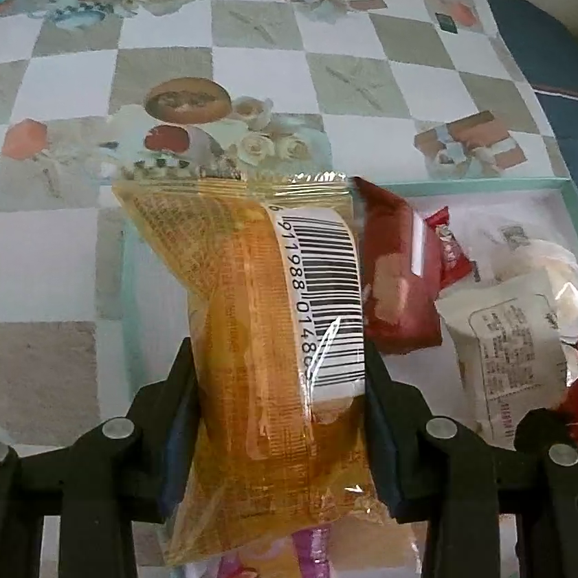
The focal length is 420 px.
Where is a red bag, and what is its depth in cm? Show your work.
Pixel: (400, 251)
Edge pixels: (396, 195), (407, 351)
Size in the image = √((407 − 396)² + (351 − 195)²) = 156 px
Actual size ≈ 7.0 cm
Distance = focal length × actual size ÷ size in the image = 420 × 7.0 ÷ 156 = 18.8 cm
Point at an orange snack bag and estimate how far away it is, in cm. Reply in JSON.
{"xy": [262, 257], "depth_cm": 9.4}
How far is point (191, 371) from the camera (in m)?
0.098
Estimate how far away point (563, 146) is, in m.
0.297
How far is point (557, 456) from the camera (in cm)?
6.2
